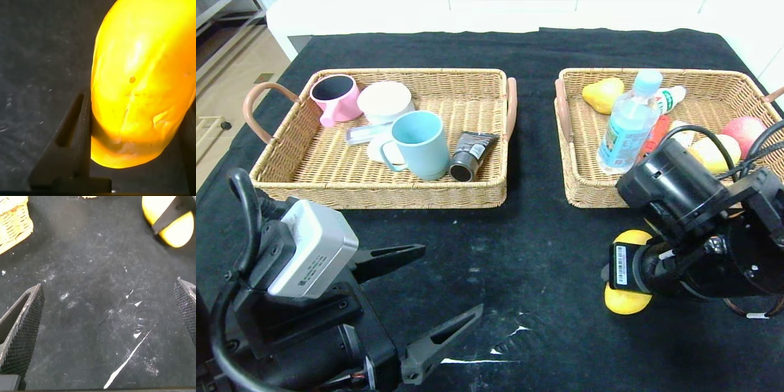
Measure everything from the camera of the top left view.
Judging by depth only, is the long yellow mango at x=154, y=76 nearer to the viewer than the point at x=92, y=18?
yes
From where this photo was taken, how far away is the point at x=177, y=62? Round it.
It's 8 cm away.
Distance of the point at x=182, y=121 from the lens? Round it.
Somewhere near 11 cm.
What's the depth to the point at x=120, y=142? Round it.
Roughly 11 cm from the viewpoint.
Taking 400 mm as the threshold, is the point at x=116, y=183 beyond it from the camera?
no
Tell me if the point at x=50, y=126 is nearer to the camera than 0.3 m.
yes
